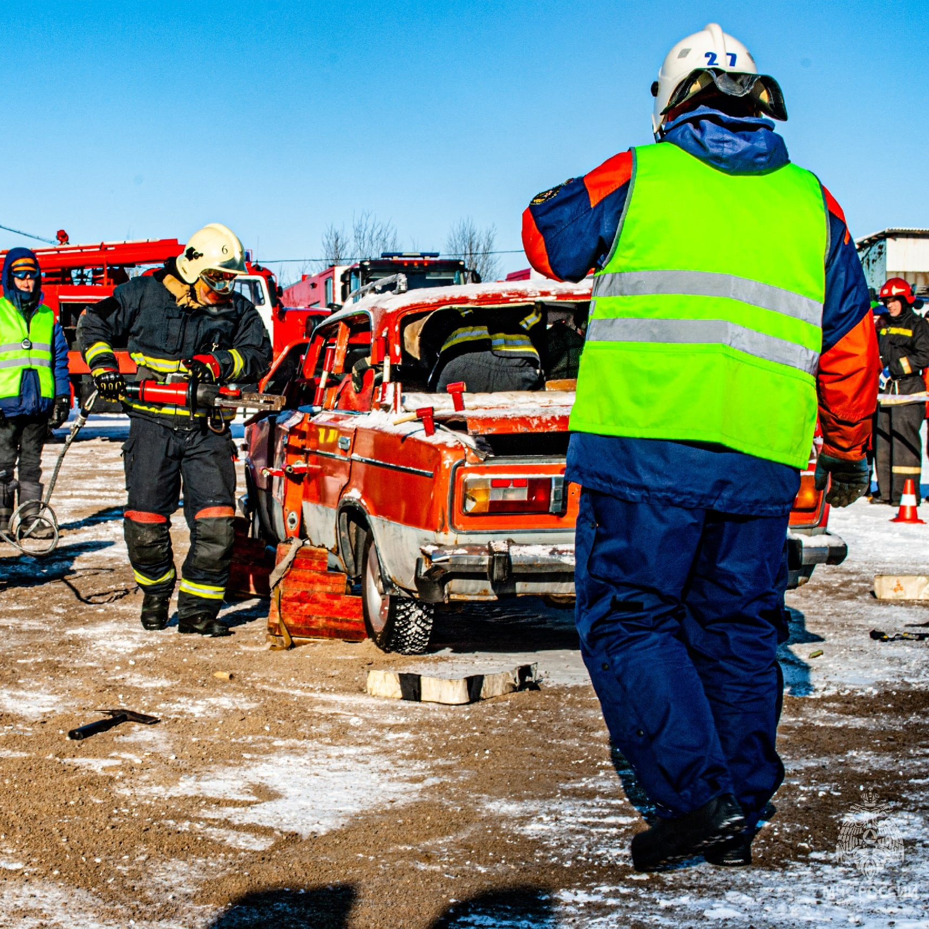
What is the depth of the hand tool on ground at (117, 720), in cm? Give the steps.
Opposite edges: (68, 737), (158, 718)
Real span ~ 33.5 cm
Apparent span = sqrt((158 - 68)**2 + (737 - 718)**2) = 92 px
Focal length ~ 1270 px
Depth = focal length * real span / apparent span = 1270 * 33.5 / 92 = 462.4 cm
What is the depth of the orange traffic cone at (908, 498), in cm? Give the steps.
Opposite edges: (908, 477), (908, 523)
Real span ~ 38.2 cm
Apparent span = 523 - 477 = 46 px
Depth = focal length * real span / apparent span = 1270 * 38.2 / 46 = 1054.7 cm
